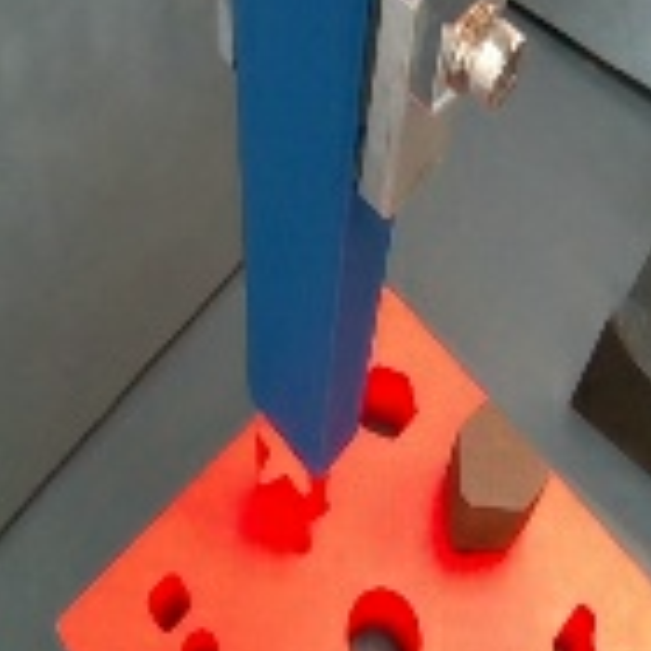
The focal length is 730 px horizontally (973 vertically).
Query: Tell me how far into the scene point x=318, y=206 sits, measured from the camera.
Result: It's about 16.0 centimeters away.
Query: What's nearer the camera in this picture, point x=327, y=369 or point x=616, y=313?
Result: That's point x=327, y=369.
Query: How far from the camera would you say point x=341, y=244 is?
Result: I'd estimate 16.2 centimeters.
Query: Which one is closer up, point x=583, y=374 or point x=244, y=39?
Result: Point x=244, y=39 is closer.
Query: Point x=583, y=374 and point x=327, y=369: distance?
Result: Close to 29.5 centimeters.
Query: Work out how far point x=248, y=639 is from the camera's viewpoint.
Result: Looks like 35.5 centimeters.
